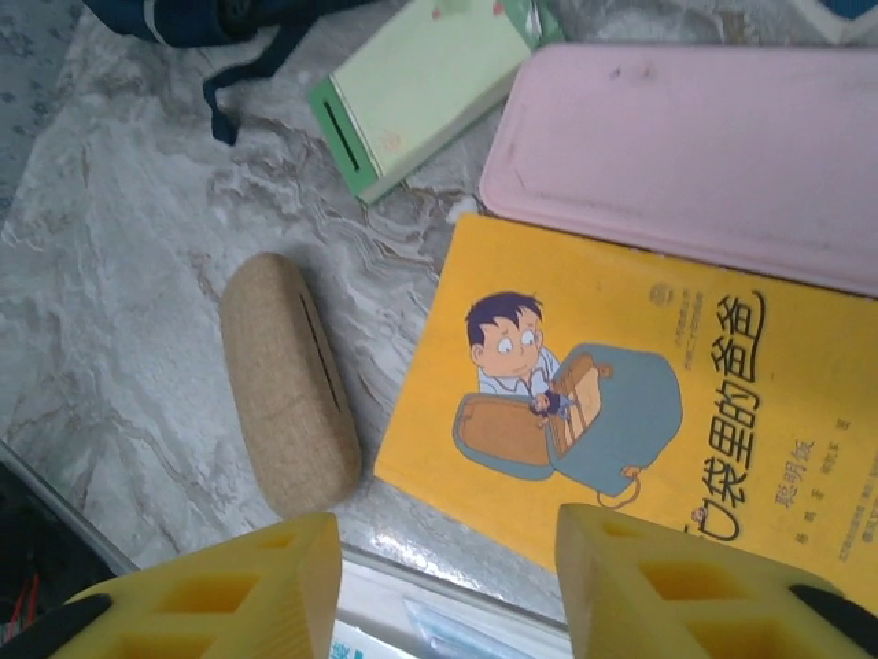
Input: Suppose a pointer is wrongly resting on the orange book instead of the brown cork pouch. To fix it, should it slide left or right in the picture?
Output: Left
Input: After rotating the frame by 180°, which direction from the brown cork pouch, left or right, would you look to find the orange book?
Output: Left
